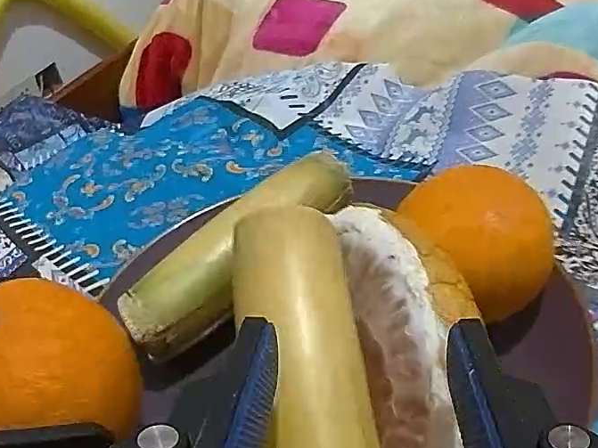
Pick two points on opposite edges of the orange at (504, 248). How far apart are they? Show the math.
Physical size ≈ 5.7 cm
Opposite edges: (442, 172), (540, 291)
Size in pixels = √((540 − 442)² + (291 − 172)²) = 154 px
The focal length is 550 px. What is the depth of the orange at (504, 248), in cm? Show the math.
Depth = focal length × physical size ÷ size in pixels = 550 × 5.7 ÷ 154 = 20.4 cm
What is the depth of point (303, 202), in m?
0.225
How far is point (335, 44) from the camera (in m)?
0.512
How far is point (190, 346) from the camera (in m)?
0.196
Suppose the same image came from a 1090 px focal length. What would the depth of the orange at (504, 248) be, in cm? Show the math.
Depth = focal length × physical size ÷ size in pixels = 1090 × 5.7 ÷ 154 = 40.3 cm
